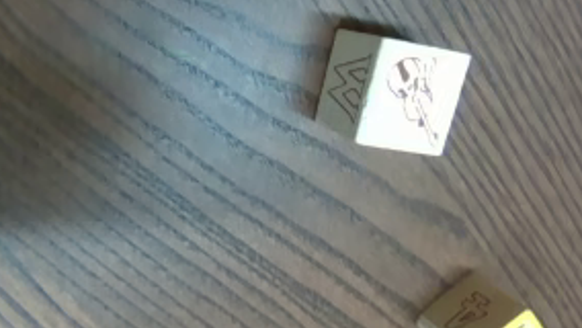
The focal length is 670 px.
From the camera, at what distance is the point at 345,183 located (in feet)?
0.774

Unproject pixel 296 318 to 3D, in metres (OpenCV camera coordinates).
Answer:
(0.001, 0.056, 0.244)

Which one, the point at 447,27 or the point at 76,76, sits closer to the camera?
the point at 76,76

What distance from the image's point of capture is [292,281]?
9.41 inches

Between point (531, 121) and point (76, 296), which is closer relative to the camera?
point (76, 296)

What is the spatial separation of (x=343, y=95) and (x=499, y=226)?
0.318 ft

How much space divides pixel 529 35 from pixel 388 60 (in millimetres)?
76

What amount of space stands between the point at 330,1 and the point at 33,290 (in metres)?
0.131

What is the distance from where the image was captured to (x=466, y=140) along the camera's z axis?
0.250m

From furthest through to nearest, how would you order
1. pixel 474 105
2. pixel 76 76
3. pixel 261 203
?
pixel 474 105 → pixel 261 203 → pixel 76 76

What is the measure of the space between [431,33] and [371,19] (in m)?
0.023

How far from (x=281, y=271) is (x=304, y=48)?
0.253 ft

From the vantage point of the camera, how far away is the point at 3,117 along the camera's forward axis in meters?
0.185

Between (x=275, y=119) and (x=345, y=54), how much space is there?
30mm

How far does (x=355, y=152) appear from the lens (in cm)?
23.5

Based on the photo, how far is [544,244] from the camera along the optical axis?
27.8 cm

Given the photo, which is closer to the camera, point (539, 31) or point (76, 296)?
point (76, 296)

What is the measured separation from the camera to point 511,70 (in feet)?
0.818

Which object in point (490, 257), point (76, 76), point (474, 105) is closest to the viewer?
point (76, 76)

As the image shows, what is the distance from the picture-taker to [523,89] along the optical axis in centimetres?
25.3

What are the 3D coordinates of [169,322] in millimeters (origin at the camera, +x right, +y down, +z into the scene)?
(-42, 55, 224)

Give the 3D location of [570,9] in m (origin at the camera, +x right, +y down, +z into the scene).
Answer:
(0.094, -0.053, 0.251)

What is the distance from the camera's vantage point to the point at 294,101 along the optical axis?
0.220 meters
